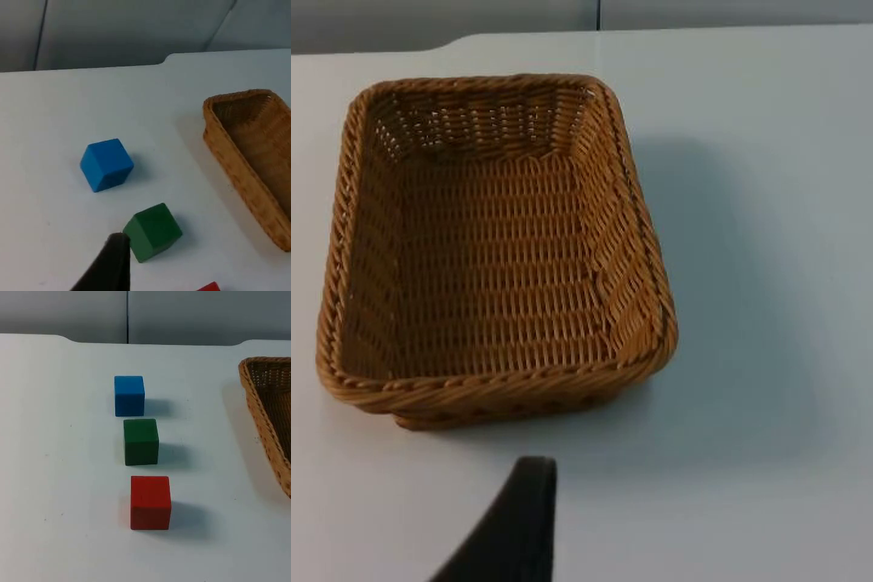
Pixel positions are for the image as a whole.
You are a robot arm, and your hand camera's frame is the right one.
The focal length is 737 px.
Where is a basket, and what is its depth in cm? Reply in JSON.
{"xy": [488, 249], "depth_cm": 53.4}
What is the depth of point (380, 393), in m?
0.380
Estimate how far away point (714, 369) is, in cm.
47.3
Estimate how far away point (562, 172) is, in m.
0.589
